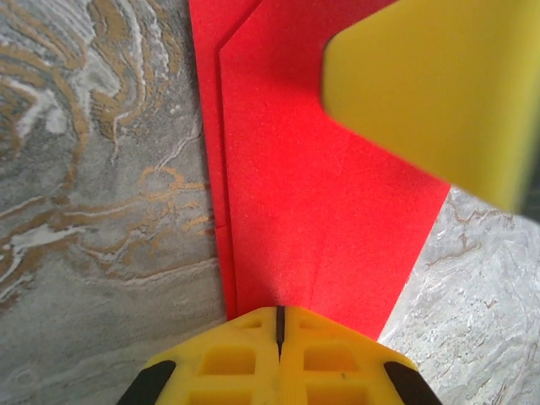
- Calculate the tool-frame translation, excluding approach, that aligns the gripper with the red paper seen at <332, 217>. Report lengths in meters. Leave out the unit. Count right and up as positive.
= [+0.016, +0.024]
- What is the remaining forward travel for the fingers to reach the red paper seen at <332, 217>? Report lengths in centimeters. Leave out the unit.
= 2.1
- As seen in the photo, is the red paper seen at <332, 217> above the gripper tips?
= yes
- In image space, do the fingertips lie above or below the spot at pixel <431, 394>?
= above
